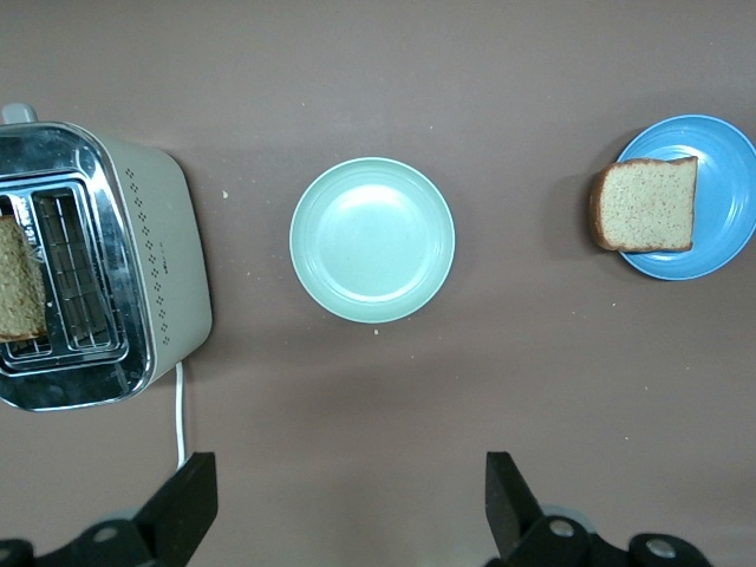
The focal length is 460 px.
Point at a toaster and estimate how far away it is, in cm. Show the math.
Pixel: (100, 203)
Endpoints: (105, 136), (105, 403)
Span in pixels = 403 - 136 = 267 px
Actual span: about 23.7 cm
Depth = focal length * actual span / span in pixels = 460 * 23.7 / 267 = 40.8 cm
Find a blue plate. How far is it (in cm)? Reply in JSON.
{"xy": [725, 203], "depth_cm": 57.0}
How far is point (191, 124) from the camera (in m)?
0.544
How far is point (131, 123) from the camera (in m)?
0.542
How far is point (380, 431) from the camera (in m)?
0.618
